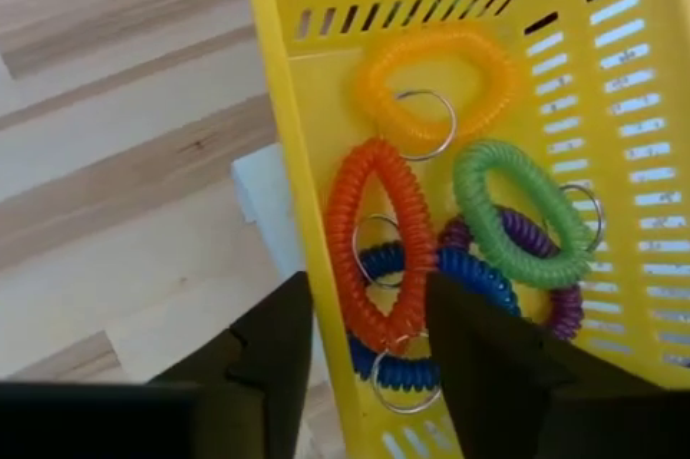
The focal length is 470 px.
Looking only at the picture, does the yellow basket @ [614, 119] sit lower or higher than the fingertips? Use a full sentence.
The yellow basket @ [614, 119] is higher in the picture.
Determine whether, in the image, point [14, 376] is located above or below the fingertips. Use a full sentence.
In the image, point [14, 376] is below the fingertips.
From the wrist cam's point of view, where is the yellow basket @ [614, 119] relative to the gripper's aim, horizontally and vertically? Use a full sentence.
The gripper is lined up with the yellow basket once it moves 7.8 cm right and 3.2 cm up.
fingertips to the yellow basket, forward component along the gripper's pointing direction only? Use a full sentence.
The gripper's remaining advance to be level with the yellow basket is 4.8 cm.
